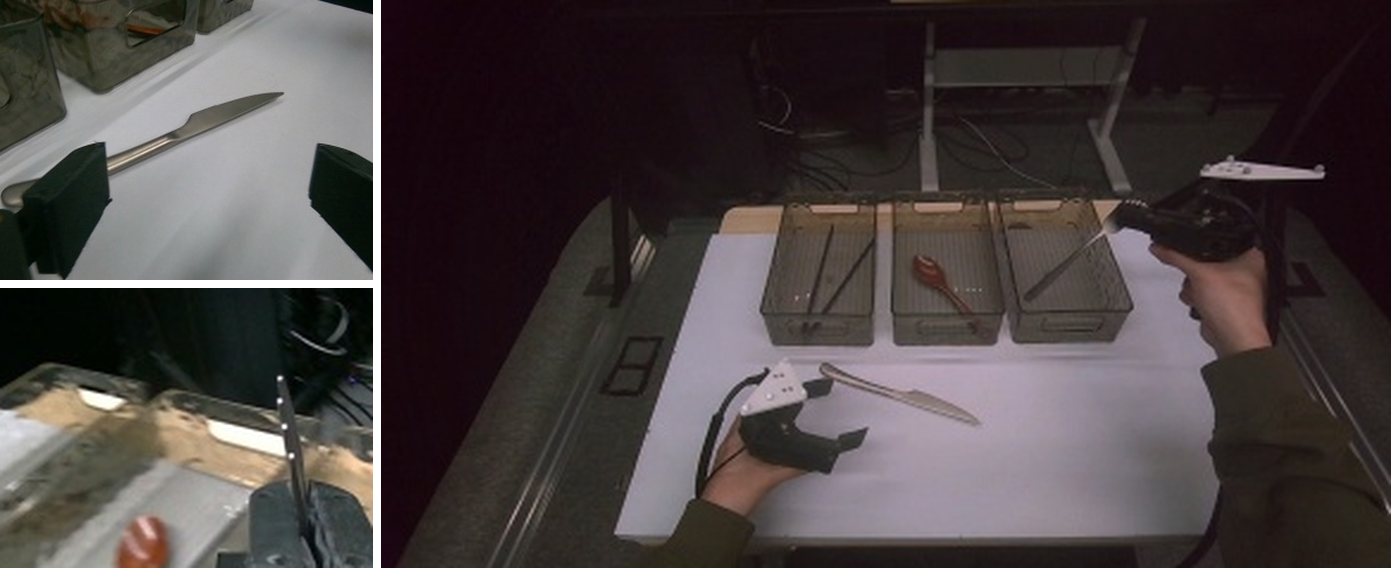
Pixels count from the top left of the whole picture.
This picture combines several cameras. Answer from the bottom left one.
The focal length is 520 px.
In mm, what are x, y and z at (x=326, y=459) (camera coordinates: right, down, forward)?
(105, 23, 381)

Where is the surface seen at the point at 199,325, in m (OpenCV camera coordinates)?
(0.044, -0.301, 1.585)

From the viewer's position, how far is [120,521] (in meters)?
0.451

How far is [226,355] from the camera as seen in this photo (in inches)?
62.79

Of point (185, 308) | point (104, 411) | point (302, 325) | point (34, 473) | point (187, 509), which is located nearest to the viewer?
point (34, 473)

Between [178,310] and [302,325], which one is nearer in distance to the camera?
[178,310]

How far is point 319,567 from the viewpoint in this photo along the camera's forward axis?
8.0 cm

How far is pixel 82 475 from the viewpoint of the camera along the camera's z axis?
43.6cm

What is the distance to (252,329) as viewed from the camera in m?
1.503

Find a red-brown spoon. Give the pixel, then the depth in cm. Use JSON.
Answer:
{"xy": [139, 552], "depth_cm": 38.9}

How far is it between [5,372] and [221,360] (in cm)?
66.9

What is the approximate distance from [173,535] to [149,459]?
0.280ft

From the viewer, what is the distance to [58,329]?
1282 mm

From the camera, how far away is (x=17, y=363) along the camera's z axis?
1.197 meters

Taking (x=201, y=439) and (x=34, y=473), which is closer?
(x=34, y=473)

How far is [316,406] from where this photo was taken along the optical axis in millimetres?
1671

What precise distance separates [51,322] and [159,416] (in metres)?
0.866

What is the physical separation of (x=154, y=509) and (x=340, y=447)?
17.4cm

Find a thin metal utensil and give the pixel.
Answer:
(293, 449)
